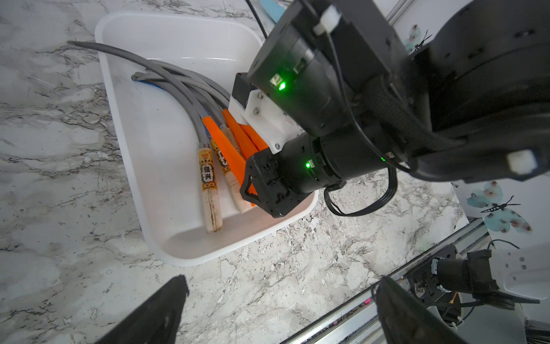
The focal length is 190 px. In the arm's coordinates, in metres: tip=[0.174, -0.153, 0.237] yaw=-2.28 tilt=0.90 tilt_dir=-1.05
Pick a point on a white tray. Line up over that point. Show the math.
White tray: pixel (214, 47)
Where the gripper would land: (219, 263)
Offset right in the picture ≈ -0.049 m
Offset up in the picture ≈ 0.366 m
Picture right, in the arm's axes = (cos(yaw), sin(yaw)) = (cos(-2.28), sin(-2.28)) = (-0.651, -0.759)
Picture up, in the arm's axes = (-sin(yaw), cos(yaw)) = (0.759, -0.651)
Move = offset right × picture right + offset up × picture up = -0.049 × (-0.651, -0.759) + 0.366 × (0.759, -0.651) = (0.310, -0.201) m
Target = tip + move = (0.174, -0.153) + (0.310, -0.201) = (0.484, -0.354) m
Length of the move = √(0.310² + (-0.201)²) = 0.369 m
Lined up already (within 0.02 m)? 0.369 ≥ 0.02, so no
